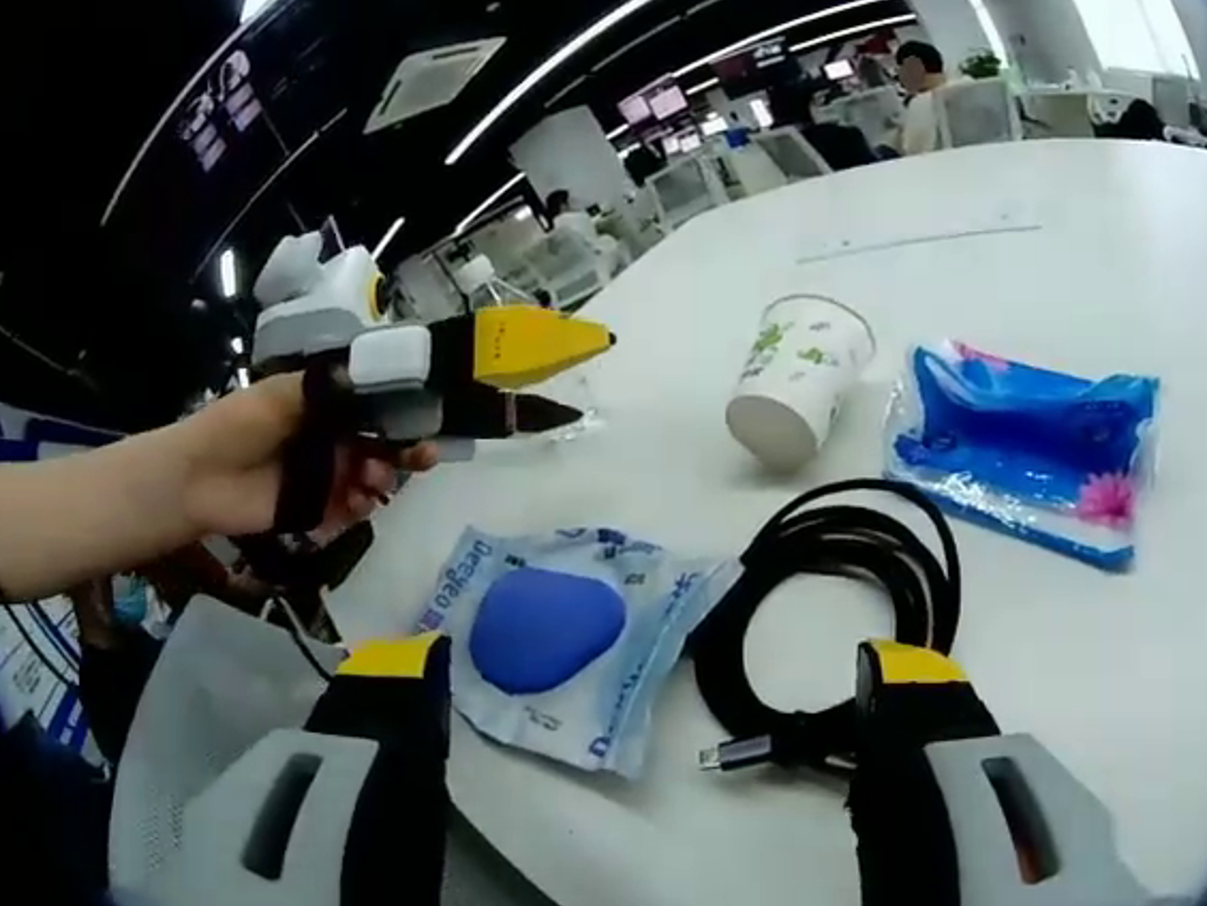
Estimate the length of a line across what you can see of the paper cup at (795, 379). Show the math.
True size ≈ 5.4 cm
Opposite edges: (750, 353), (839, 405)
Size in pixels = √((839 - 750)² + (405 - 353)²) = 103 px
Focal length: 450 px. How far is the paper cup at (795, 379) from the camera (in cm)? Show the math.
Depth = focal length × true size / size in pixels = 450 × 5.4 / 103 = 23.6 cm
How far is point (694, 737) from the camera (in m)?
0.15
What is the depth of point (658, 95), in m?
2.71
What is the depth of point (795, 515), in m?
0.21
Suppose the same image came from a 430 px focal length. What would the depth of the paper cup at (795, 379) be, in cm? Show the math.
Depth = focal length × true size / size in pixels = 430 × 5.4 / 103 = 22.5 cm
